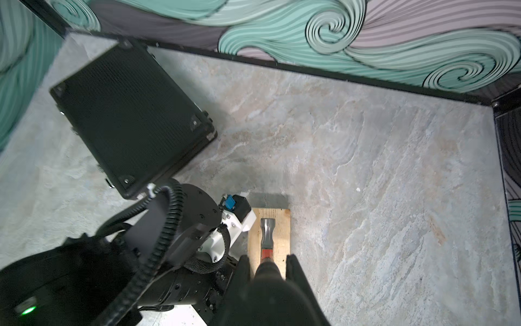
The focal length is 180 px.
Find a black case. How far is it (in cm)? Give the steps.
Location: (143, 129)
Opposite edges: (96, 59), (175, 171)
Apparent size = √((175 - 96)² + (171 - 59)²) = 137 px
True size ≈ 30.1 cm
Depth = focal length · true size / apparent size = 180 · 30.1 / 137 = 39.5 cm
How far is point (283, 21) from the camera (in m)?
0.41
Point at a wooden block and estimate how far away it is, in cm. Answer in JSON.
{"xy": [254, 254], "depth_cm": 32.1}
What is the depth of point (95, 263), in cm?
14.4
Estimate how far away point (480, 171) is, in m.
0.42
